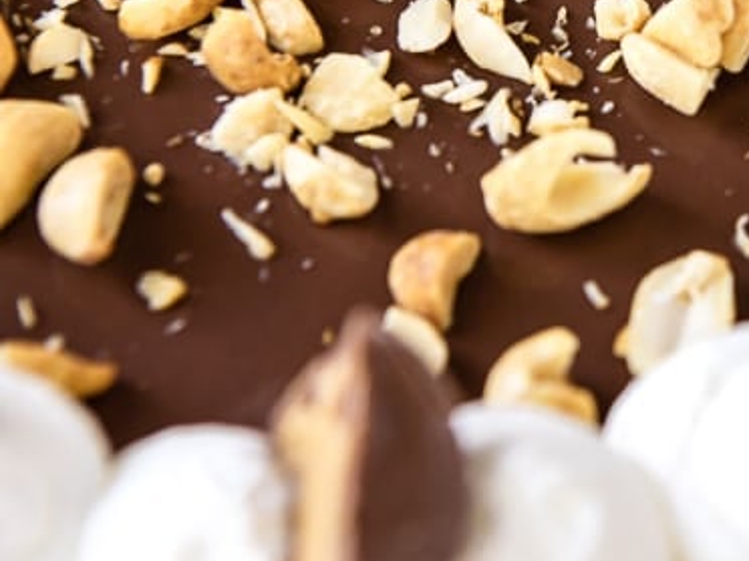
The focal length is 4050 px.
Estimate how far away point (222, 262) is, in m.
0.404
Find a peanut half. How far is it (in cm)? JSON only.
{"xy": [560, 181], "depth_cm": 40.8}
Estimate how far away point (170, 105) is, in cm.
41.6
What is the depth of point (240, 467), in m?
0.361
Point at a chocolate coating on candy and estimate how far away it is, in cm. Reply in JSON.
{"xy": [361, 491], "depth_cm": 34.9}
